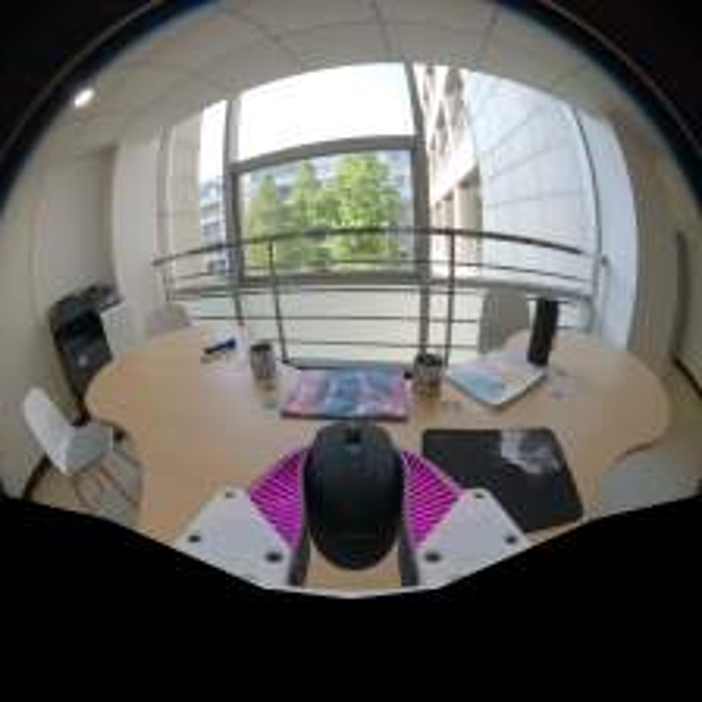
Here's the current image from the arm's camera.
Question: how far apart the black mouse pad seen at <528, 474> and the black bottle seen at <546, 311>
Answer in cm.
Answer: 52 cm

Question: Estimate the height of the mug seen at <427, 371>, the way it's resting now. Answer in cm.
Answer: 9 cm

